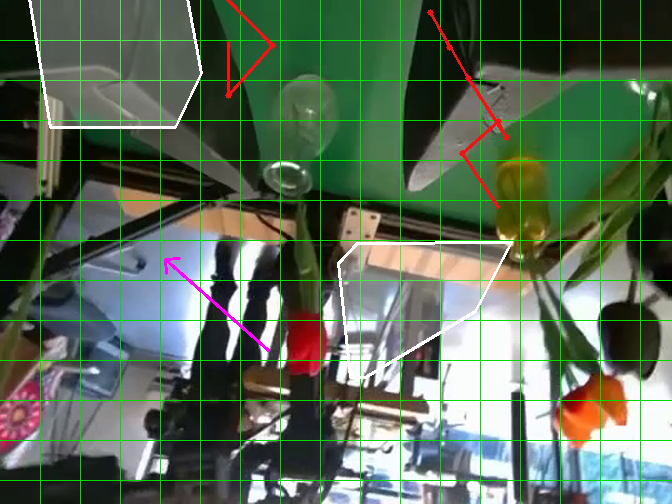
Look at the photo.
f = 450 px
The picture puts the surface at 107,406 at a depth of 4.90 m.
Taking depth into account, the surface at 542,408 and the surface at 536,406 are 0.06 m apart.
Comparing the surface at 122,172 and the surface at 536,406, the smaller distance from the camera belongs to the surface at 122,172.
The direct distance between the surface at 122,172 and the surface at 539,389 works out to 3.83 m.
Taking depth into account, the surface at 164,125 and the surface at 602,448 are 5.32 m apart.
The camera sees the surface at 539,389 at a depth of 3.69 m.
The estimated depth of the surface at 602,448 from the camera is 4.25 m.
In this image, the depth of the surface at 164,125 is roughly 0.07 m.
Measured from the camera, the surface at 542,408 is 4.02 m away.
